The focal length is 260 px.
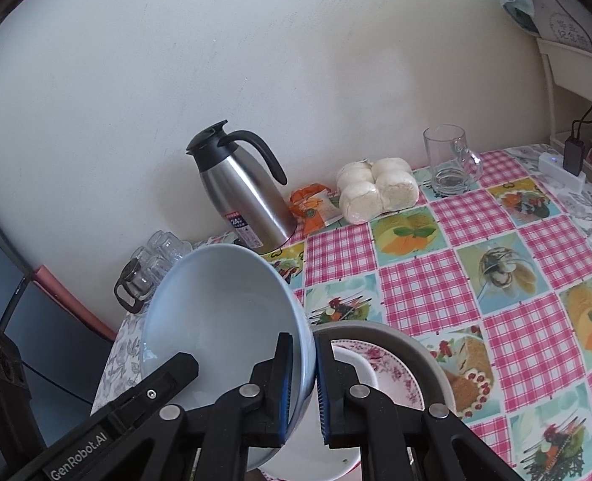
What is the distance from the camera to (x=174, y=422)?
55mm

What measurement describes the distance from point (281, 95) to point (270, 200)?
0.233m

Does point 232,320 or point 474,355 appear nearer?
point 232,320

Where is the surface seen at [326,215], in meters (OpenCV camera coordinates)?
(0.058, -0.049, 0.495)

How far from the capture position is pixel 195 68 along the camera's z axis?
448 millimetres

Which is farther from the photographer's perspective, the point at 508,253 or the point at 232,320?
the point at 508,253

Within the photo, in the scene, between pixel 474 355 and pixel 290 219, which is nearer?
pixel 474 355

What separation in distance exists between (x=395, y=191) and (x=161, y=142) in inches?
21.93

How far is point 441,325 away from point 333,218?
0.288 m

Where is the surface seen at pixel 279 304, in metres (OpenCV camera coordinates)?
(-0.008, 0.032, 0.129)

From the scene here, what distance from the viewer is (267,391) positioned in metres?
0.076

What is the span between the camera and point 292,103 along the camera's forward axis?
49.9 centimetres

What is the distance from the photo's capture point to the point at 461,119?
1.507 ft

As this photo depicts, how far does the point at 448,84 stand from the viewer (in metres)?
0.417

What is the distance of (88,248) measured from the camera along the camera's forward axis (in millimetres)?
833

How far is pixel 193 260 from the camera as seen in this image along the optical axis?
143 millimetres

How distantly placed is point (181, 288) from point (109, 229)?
86.0 centimetres
